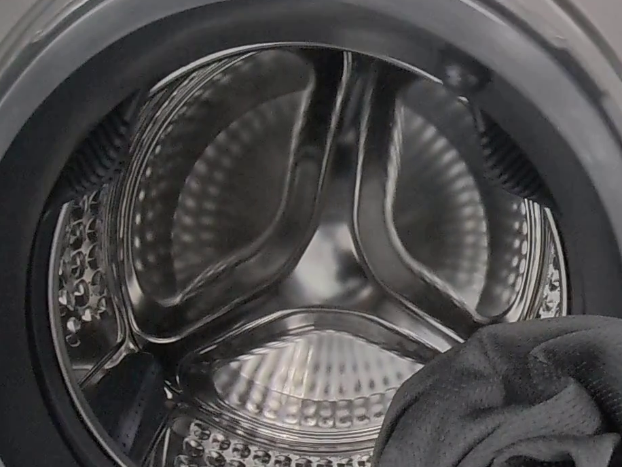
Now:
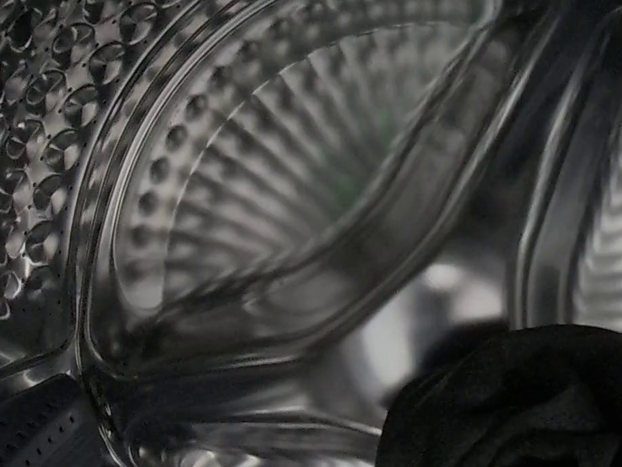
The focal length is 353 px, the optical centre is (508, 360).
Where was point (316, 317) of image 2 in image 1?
[270, 272]
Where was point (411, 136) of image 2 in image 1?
[288, 173]
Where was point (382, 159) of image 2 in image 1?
[278, 188]
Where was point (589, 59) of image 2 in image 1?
[369, 93]
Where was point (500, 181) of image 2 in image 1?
[335, 184]
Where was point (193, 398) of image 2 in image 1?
[214, 333]
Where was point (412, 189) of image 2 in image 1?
[297, 200]
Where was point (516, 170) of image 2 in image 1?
[342, 176]
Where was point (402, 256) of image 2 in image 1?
[302, 232]
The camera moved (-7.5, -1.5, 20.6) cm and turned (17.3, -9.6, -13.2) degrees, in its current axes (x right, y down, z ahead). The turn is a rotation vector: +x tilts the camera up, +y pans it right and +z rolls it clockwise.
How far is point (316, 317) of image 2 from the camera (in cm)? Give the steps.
Match in image 1: (270, 272)
Lens distortion: too large to triangulate
Depth by eye ≈ 15.5 cm
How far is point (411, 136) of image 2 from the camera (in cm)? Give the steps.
Match in image 1: (288, 173)
Lens distortion: too large to triangulate
Depth by eye ≈ 14.7 cm
